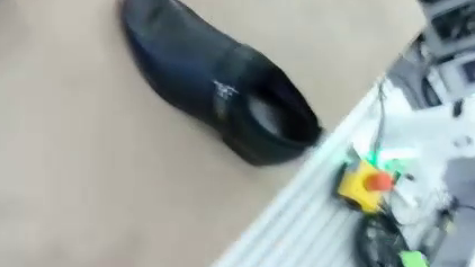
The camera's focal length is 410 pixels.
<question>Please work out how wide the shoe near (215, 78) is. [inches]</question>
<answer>3.7 inches</answer>
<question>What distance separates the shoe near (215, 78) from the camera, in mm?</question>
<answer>402 millimetres</answer>
